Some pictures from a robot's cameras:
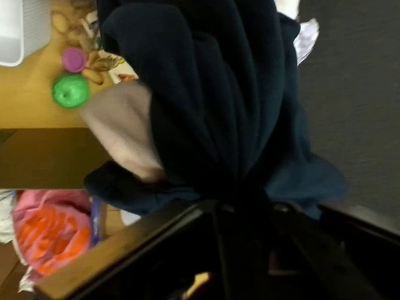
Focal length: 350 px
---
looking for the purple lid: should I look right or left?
left
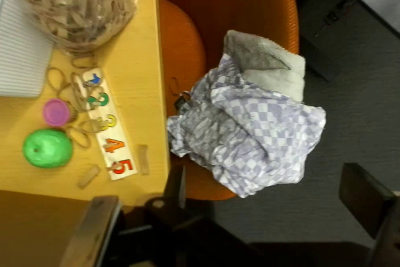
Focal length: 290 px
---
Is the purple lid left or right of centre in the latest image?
left
